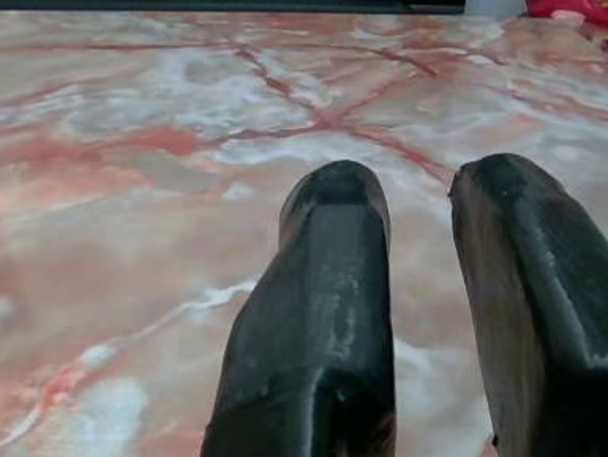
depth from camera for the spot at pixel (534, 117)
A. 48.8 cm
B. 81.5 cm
A
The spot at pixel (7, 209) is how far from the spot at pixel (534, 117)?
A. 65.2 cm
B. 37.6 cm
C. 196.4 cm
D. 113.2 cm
B
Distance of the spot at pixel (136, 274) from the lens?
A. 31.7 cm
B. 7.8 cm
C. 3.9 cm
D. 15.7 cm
A
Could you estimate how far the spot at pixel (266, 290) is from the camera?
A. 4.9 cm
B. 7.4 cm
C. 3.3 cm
B
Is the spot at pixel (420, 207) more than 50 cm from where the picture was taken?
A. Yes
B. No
B
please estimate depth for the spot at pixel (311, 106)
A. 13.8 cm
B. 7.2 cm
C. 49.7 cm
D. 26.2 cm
C
